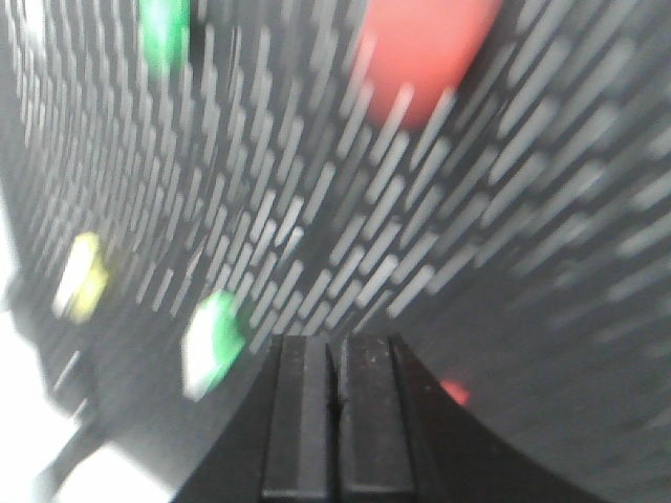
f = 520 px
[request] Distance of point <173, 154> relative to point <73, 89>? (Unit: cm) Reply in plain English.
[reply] The direct distance between point <73, 89> and point <173, 154> works out to 9.1 centimeters.
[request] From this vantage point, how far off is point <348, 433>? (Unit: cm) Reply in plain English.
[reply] Point <348, 433> is at a depth of 8.2 centimeters.
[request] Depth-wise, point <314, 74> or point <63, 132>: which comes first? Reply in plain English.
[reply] Measured from the camera, the closer of point <314, 74> and point <63, 132> is point <314, 74>.
